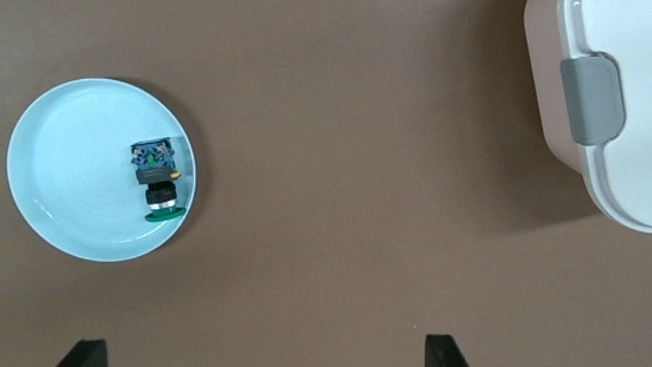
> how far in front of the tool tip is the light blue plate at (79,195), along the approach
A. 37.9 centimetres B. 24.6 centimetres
A.
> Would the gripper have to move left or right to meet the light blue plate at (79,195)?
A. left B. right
A.
